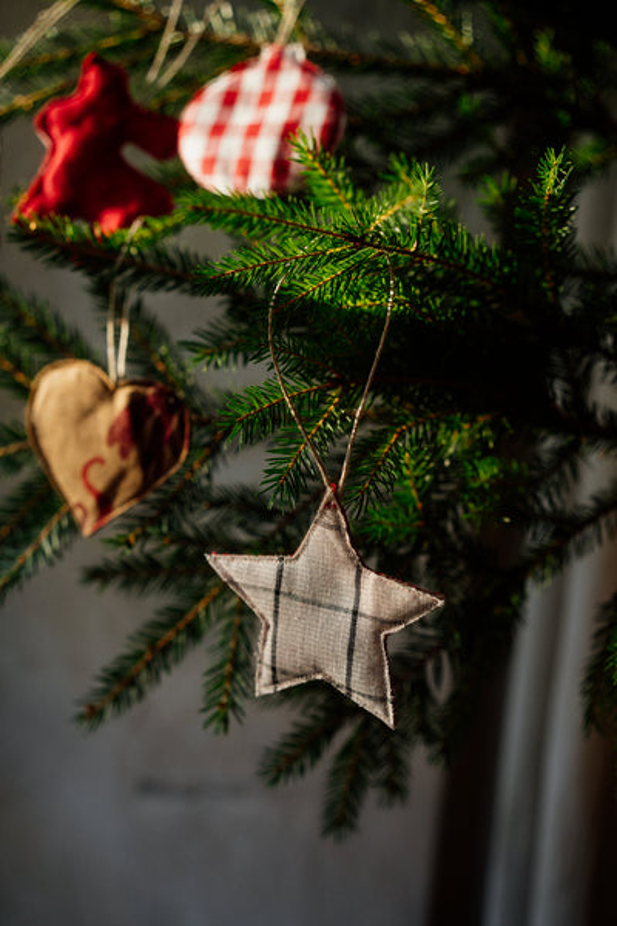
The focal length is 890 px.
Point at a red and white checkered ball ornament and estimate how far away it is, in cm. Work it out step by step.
Position in the image: (259, 122)
Edge pixels: (188, 172), (327, 74)
Size in pixels = √((327 - 188)² + (172 - 74)²) = 170 px
Real size ≈ 8.0 cm
Depth = focal length · real size / size in pixels = 890 · 8.0 / 170 = 41.9 cm
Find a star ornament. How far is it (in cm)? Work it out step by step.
Position in the image: (324, 611)
Edge pixels: (269, 556), (392, 726)
Size in pixels = √((392 - 269)² + (726 - 556)²) = 210 px
Real size ≈ 7.6 cm
Depth = focal length · real size / size in pixels = 890 · 7.6 / 210 = 32.2 cm
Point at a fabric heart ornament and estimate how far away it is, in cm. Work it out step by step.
Position in the image: (104, 437)
Edge pixels: (34, 380), (159, 483)
Size in pixels = √((159 - 34)² + (483 - 380)²) = 162 px
Real size ≈ 7.3 cm
Depth = focal length · real size / size in pixels = 890 · 7.3 / 162 = 40.1 cm
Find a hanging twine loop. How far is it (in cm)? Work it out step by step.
Position in the image: (361, 403)
Edge pixels: (324, 483), (386, 255)
Size in pixels = √((386 - 324)² + (483 - 255)²) = 236 px
Real size ≈ 8.4 cm
Depth = focal length · real size / size in pixels = 890 · 8.4 / 236 = 31.7 cm
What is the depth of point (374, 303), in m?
0.329
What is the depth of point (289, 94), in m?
0.417
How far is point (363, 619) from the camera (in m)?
0.318
